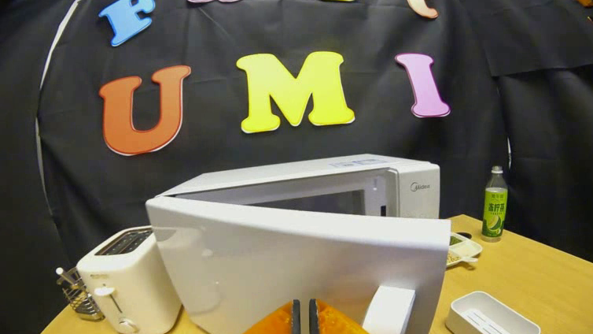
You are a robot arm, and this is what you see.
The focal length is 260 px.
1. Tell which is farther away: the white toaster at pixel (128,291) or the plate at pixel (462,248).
The plate
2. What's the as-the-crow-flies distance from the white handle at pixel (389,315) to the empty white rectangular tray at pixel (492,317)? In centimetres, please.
30.9 centimetres
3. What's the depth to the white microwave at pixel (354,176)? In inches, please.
13.6 inches
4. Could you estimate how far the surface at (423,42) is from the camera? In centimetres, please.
80.4 centimetres
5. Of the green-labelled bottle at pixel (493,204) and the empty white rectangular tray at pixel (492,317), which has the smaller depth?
The empty white rectangular tray
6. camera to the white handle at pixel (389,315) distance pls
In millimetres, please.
99 millimetres
